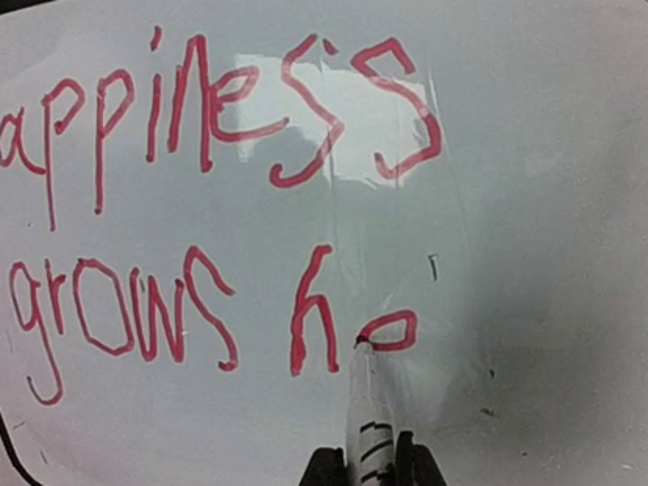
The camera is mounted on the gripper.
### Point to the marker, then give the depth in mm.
(367, 435), 97 millimetres

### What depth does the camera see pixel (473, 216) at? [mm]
129 millimetres

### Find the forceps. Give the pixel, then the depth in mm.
not visible

